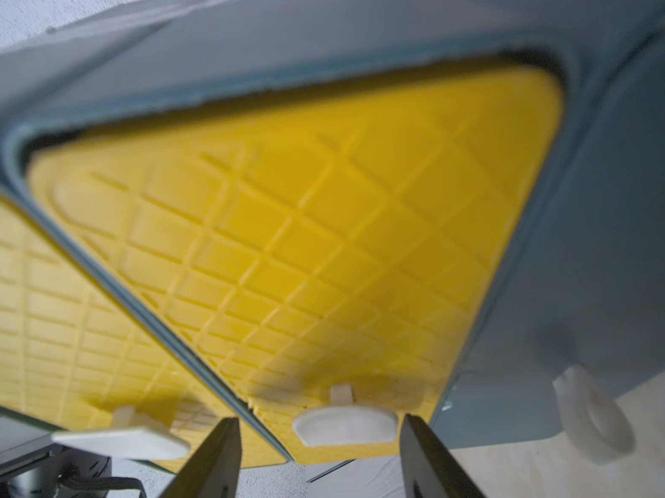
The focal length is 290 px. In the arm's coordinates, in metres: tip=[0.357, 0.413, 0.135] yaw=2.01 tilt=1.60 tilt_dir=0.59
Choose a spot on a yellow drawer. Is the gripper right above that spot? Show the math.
Yellow drawer: at (303, 221)
Going straight down, the gripper lands at: (324, 420)
Error right in the picture ~ -0.073 m
Error up in the picture ~ 0.005 m
Picture right, in the arm's axes = (cos(yaw), sin(yaw)) = (cos(2.01), sin(2.01)) = (-0.425, 0.905)
Picture up, in the arm's axes = (-sin(yaw), cos(yaw)) = (-0.905, -0.425)
Move = error right * picture right + error up * picture up = -0.073 * (-0.425, 0.905) + 0.005 * (-0.905, -0.425) = (0.026, -0.068) m
Goal = tip + move = (0.357, 0.413) + (0.026, -0.068) = (0.383, 0.345) m
Length of the move = sqrt(0.026**2 + (-0.068)**2) = 0.073 m
Lined up (within 0.02 m)? 0.073 >= 0.02, so no
